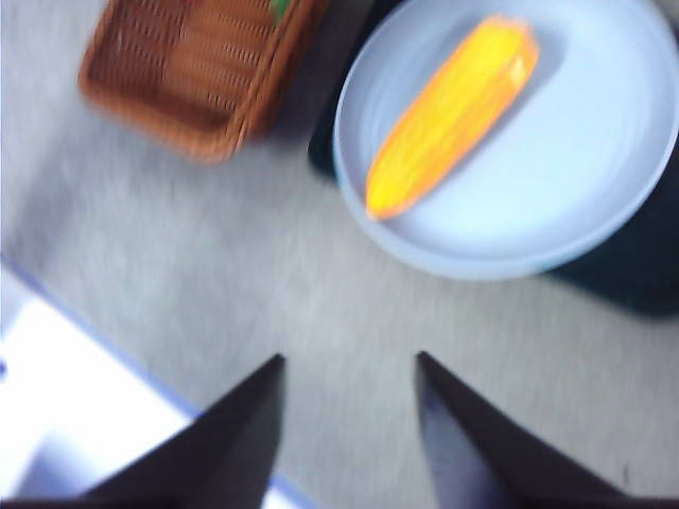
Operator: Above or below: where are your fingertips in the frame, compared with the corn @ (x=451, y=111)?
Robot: below
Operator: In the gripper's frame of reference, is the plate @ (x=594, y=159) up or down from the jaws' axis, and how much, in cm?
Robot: 2.2cm up
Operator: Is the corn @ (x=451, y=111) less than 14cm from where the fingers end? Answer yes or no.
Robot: no
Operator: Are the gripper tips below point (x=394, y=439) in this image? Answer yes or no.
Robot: no
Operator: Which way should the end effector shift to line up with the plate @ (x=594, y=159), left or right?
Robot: right
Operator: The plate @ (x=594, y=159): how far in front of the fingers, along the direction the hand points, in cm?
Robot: 17.6cm
